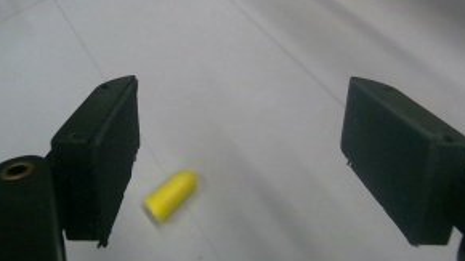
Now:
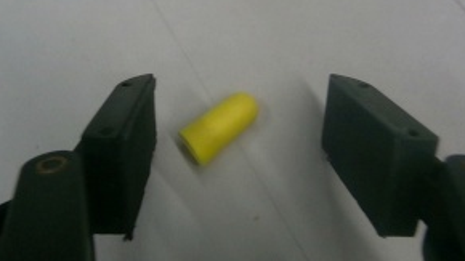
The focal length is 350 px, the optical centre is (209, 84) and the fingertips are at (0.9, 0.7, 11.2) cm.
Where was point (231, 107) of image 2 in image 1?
[178, 181]
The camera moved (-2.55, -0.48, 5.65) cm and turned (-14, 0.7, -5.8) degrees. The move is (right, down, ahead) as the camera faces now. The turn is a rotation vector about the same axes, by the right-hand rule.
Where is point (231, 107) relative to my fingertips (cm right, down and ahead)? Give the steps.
Match in image 1: (178, 181)
Lens distortion: small
Without the rotation = (178, 181) rotated by (14, -0.7, 5.8) degrees = (170, 90)
Disparity in x = 170 − 231 = -61 px
Pixels from centre = 170 − 209 = -39 px
Depth = (focal length × move right − pixels from centre × move ahead) / disparity = (350 × (-2.55) − (-39) × 5.65) / (-61) = (-892.5 − (-220.35)) / (-61) = -672.15 / (-61) = 11.0 cm
Right of the camera = (x − centre x) × depth / focal length = (231 − 209) × 11.0 / 350 = 0.7 cm
Down from the camera = (y − centre y) × depth / focal length = (107 − 84) × 11.0 / 350 = 0.7 cm
Offset = (right, down, depth) − fingertips = (0.7, 0.7, 11.0) − (0.9, 0.7, 11.2) = (-0.2, 0.0, -0.2) cm
Between the fingers? yes
